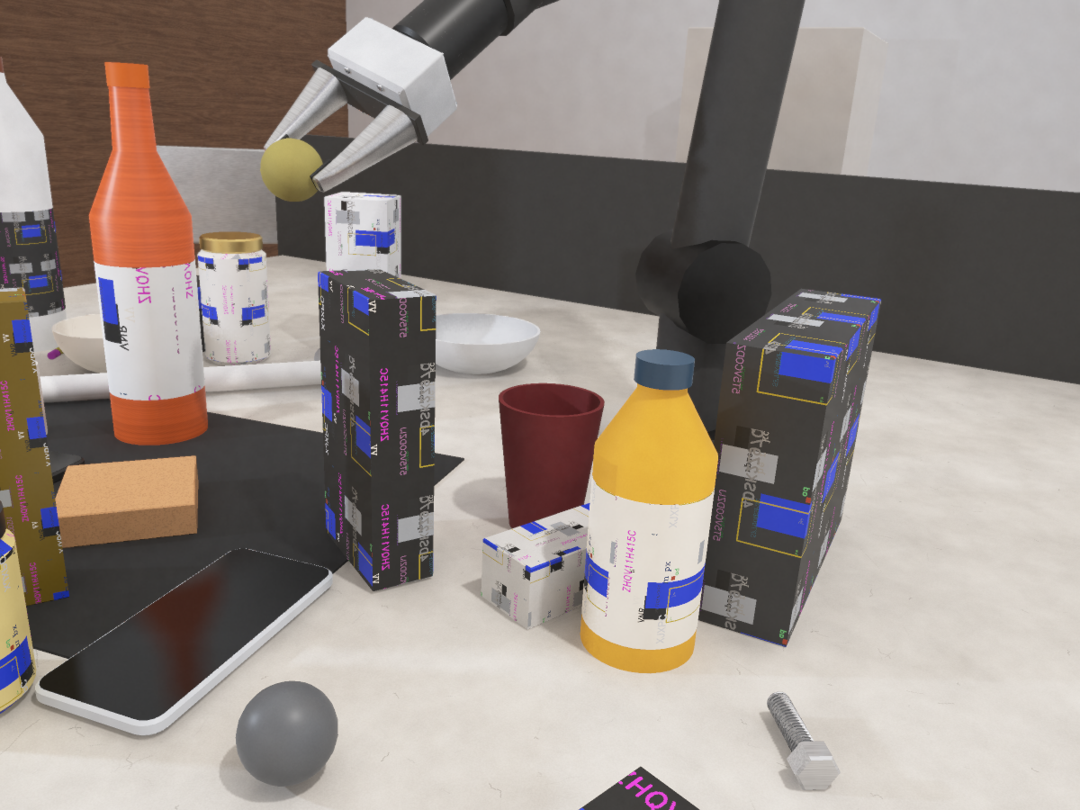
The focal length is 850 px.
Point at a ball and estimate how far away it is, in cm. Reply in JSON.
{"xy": [286, 733], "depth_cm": 35.2}
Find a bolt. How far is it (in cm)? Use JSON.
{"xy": [805, 751], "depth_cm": 38.1}
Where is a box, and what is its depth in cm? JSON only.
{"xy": [784, 457], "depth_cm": 45.9}
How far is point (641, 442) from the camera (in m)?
0.427
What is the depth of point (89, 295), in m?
1.243
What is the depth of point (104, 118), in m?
3.061
